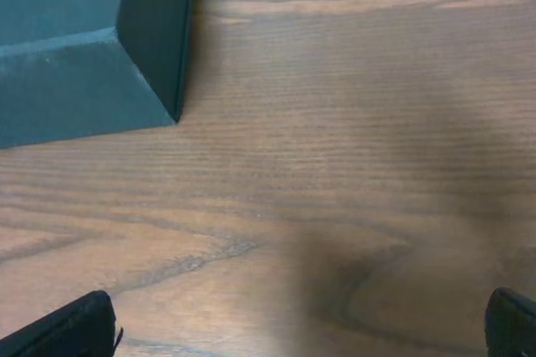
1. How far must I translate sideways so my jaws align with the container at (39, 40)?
Left by 5.3 inches.
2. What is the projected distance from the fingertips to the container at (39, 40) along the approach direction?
5.5 inches.
